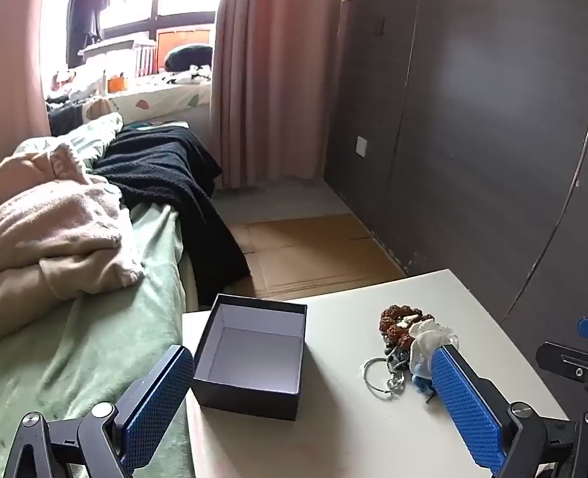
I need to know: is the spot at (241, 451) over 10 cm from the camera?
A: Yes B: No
A
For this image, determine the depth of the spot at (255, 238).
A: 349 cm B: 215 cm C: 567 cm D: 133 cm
D
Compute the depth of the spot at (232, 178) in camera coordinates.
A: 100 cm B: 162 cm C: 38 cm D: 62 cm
B
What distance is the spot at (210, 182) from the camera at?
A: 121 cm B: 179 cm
A
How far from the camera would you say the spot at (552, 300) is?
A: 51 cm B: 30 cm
A
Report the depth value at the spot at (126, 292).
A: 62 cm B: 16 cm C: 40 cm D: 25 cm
C
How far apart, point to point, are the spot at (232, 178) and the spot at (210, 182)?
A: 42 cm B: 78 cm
A
